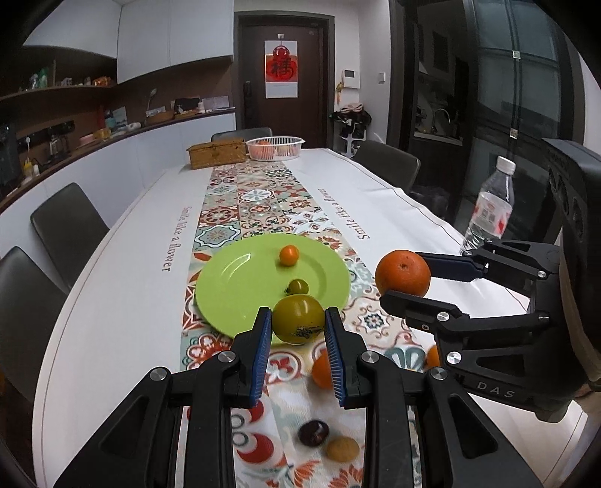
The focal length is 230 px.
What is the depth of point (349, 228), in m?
0.468
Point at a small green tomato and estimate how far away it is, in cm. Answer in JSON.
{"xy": [298, 286], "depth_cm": 29.6}
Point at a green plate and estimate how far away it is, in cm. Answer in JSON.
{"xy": [233, 285], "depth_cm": 32.7}
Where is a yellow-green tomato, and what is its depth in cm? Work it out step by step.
Location: (298, 318)
Edges: (271, 319), (324, 319)
Span in the image = 324 - 271 = 53 px
Physical span: about 2.8 cm
Distance = focal length * physical span / span in the image = 230 * 2.8 / 53 = 12.2 cm
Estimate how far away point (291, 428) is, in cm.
17.6
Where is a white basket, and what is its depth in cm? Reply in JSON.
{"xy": [275, 146], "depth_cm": 87.0}
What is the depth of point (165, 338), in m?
0.254
